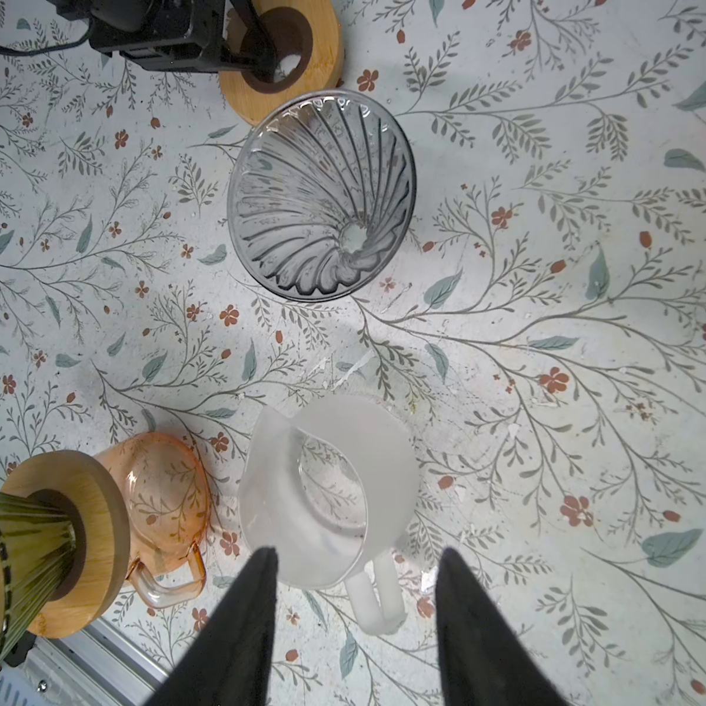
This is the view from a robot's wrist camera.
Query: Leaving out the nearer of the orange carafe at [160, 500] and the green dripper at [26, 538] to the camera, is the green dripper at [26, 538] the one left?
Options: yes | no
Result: no
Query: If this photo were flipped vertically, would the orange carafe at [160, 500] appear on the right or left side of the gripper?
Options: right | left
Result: left
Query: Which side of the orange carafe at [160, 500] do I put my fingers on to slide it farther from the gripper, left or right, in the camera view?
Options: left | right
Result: right
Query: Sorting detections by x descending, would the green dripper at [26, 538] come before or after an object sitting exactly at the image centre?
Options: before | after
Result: after
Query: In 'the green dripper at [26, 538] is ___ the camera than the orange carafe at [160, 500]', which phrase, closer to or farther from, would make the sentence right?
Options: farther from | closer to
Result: closer to
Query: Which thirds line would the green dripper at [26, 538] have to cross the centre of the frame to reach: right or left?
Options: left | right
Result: right
